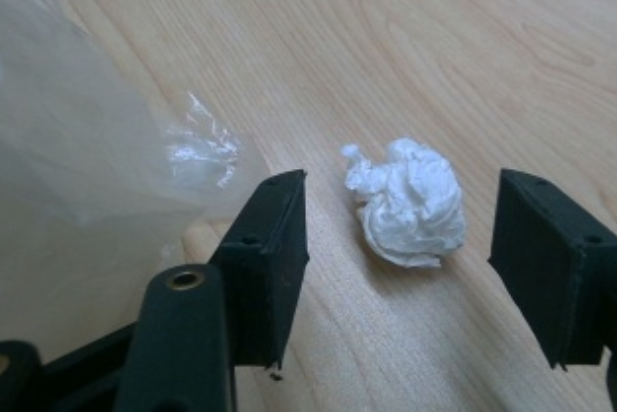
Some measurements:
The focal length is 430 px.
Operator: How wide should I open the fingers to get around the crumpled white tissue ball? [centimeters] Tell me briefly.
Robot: The crumpled white tissue ball measures 2.9 cm across.
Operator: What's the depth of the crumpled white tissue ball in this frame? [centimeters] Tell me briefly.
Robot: The crumpled white tissue ball has a depth from the camera of 11.8 cm.
